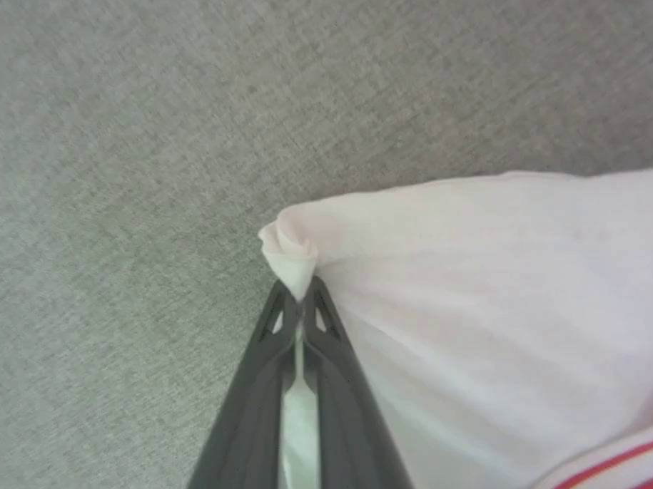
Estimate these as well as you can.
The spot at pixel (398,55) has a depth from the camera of 3.9 inches.
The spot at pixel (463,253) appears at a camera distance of 3.8 inches.
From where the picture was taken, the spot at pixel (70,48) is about 4.1 inches away.
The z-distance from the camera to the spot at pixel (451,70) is 3.9 inches.
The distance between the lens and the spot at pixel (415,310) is 3.9 inches.
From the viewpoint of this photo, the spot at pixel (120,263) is 4.4 inches away.
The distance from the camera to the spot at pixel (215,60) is 4.0 inches.
